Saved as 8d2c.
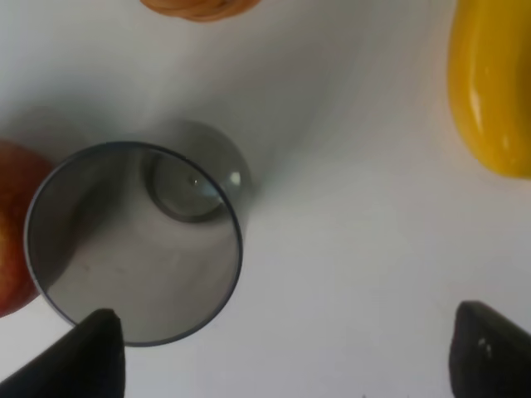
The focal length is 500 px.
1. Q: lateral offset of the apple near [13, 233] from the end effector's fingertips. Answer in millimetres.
99 millimetres to the left
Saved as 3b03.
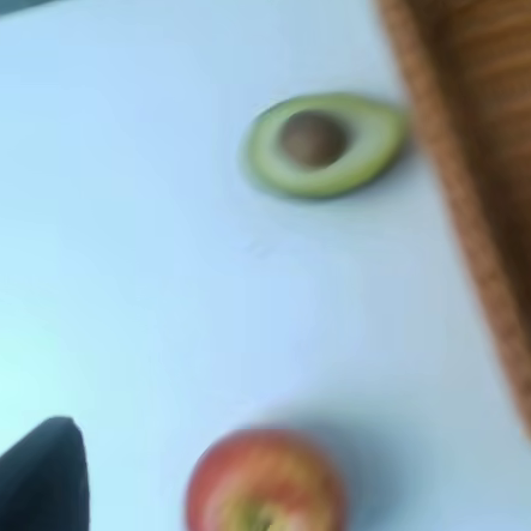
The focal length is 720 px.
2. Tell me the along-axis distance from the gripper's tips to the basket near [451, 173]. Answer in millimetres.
approx. 235 millimetres
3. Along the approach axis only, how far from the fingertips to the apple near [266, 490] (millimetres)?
approx. 152 millimetres
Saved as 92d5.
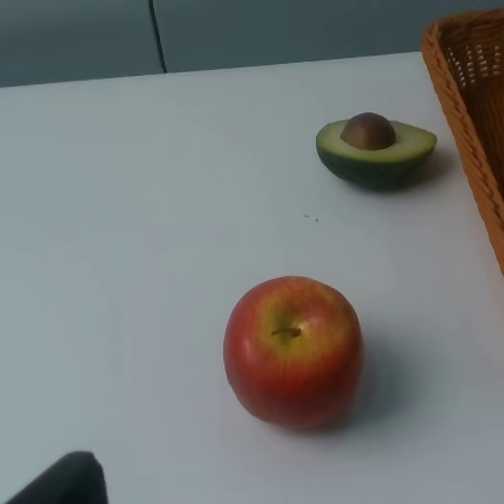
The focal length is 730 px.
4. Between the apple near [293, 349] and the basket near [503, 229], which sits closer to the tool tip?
the apple
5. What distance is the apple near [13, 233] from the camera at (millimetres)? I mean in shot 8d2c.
approx. 190 millimetres
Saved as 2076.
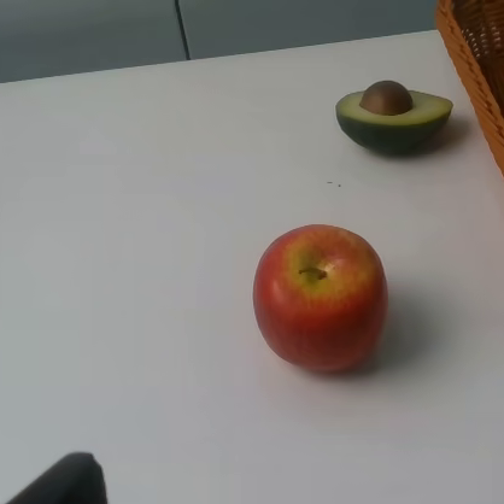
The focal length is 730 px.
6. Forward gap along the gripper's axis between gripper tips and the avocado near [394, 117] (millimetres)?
approx. 432 millimetres
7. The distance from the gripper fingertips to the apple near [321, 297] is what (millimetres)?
approx. 268 millimetres
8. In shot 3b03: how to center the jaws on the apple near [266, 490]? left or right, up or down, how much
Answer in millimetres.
15 millimetres to the left, 142 millimetres down
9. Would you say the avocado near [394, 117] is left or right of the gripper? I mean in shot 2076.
right
